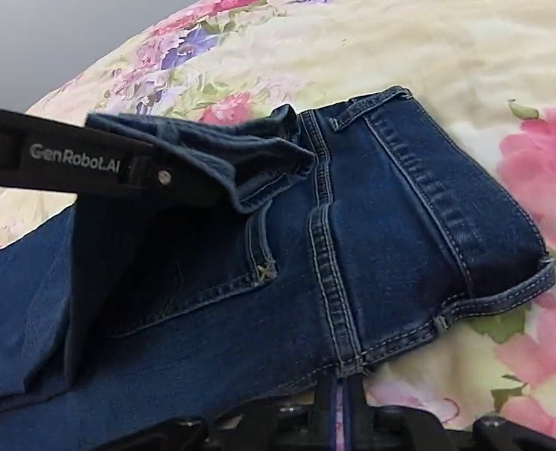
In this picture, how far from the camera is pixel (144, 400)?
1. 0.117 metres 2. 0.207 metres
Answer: 2.
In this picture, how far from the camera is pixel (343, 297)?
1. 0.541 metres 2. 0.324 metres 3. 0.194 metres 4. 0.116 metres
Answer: 3.
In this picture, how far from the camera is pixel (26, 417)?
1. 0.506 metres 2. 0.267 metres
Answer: 2.
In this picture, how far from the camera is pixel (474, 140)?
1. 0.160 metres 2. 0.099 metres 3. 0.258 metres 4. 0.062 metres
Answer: 3.
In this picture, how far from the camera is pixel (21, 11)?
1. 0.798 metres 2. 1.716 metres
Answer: 2.
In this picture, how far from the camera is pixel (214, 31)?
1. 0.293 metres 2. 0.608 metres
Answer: 2.
